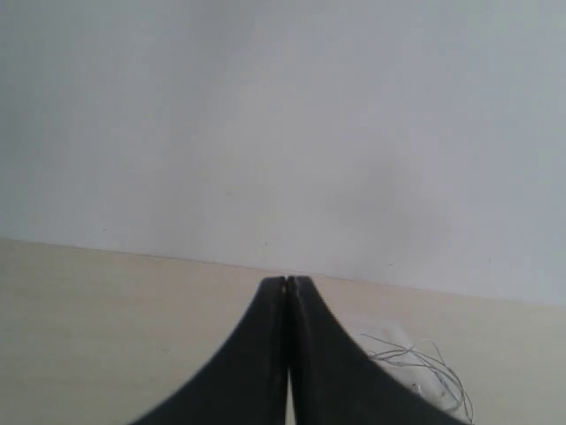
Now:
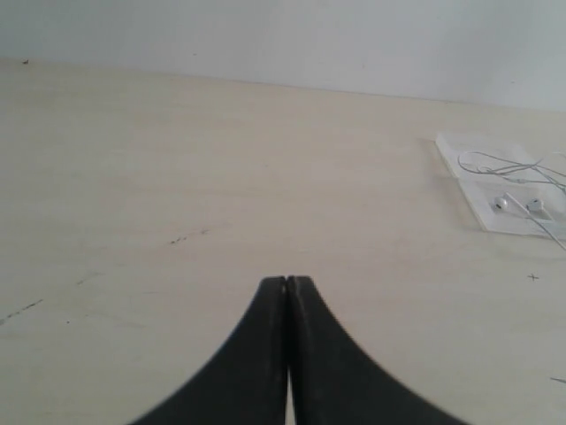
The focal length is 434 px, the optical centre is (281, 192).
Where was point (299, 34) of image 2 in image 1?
[208, 219]
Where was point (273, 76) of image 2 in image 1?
[181, 254]
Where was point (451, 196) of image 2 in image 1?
hidden
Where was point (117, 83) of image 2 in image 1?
[18, 258]
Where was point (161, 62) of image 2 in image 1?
[69, 237]
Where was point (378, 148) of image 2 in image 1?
hidden
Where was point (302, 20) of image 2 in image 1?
[211, 208]
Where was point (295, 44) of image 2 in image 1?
[204, 227]
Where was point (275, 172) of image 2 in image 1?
[173, 359]
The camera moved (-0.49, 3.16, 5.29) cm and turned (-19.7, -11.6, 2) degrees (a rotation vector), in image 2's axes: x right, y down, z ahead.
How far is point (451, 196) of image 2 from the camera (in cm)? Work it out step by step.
Match in image 1: hidden, so can't triangulate
Depth ≈ 48.5 cm
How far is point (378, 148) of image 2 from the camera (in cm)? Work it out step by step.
Match in image 1: hidden, so can't triangulate
Depth ≈ 55.1 cm
